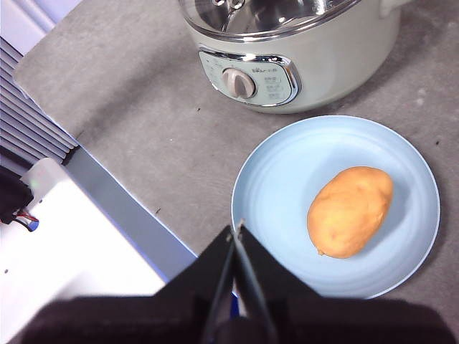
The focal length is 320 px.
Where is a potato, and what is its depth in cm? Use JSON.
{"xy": [350, 211], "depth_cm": 27.8}
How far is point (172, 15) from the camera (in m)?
0.589
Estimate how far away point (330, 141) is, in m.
0.371
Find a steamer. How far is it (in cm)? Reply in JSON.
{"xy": [287, 51], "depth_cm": 30.5}
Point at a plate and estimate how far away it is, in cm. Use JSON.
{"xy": [283, 187], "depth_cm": 36.8}
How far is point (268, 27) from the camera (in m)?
0.462
